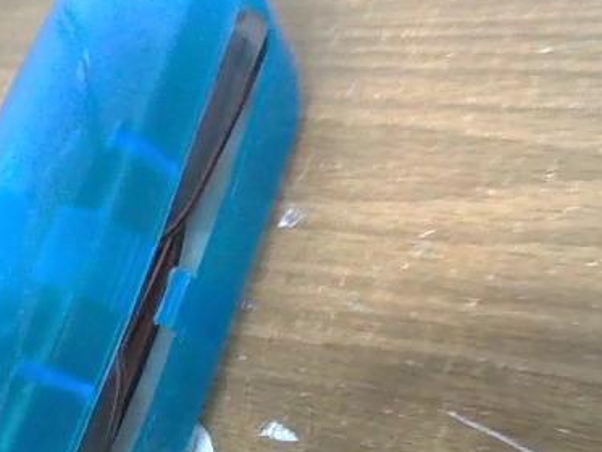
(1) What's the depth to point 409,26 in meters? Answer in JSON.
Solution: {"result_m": 0.159}
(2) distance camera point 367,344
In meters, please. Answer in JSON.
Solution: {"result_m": 0.130}
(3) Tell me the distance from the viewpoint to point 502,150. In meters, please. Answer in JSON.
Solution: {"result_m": 0.137}
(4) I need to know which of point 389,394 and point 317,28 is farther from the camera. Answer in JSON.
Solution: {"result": "point 317,28"}
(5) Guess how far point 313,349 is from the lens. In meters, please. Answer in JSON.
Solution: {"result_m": 0.133}
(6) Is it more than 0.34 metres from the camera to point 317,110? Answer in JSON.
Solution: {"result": false}
